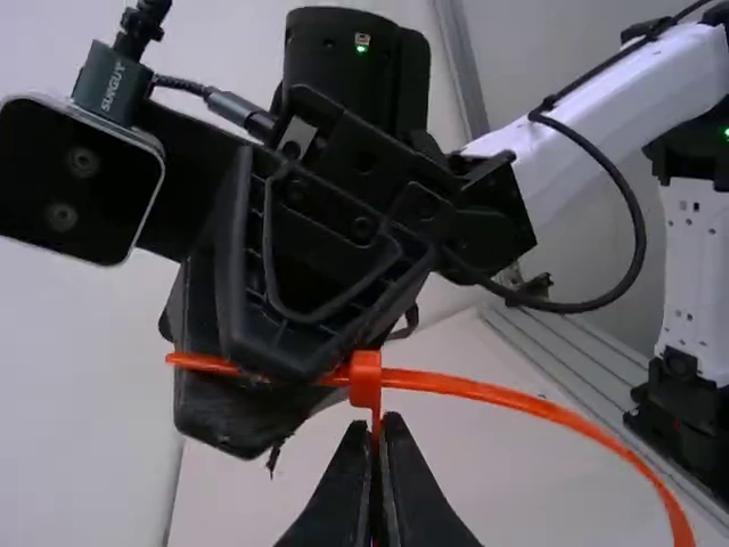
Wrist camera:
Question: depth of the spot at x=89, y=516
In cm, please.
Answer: approximately 59.1 cm

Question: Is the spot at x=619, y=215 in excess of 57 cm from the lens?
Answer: yes

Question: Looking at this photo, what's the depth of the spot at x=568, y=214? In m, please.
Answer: approximately 0.969 m

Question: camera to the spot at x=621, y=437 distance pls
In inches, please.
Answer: approximately 22.9 in

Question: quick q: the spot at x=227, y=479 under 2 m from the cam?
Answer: yes

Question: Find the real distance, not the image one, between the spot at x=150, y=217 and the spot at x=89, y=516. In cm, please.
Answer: approximately 63.4 cm

